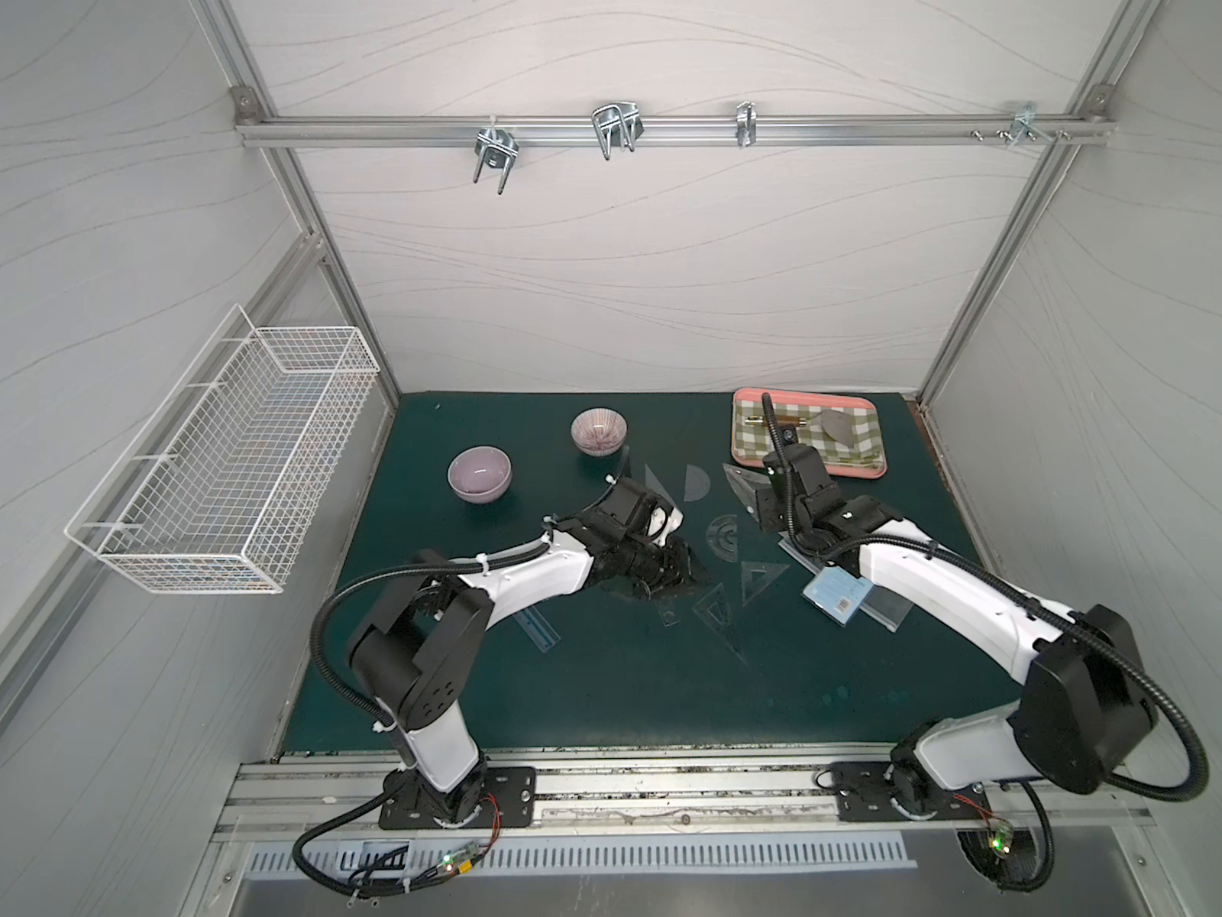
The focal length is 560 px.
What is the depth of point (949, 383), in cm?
121.0
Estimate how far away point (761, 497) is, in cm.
77.6
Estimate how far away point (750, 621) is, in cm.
91.8
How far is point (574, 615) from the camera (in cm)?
92.0
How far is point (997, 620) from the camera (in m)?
0.47
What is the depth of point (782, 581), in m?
0.96
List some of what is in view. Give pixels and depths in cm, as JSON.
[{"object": "plain lilac bowl", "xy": [478, 474], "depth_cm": 107.3}, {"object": "purple striped bowl", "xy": [599, 432], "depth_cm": 115.5}]
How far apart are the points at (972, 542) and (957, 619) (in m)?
0.61
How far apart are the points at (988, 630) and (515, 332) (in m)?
0.93
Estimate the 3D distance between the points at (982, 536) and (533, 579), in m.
0.92
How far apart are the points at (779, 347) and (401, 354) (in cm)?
80.0
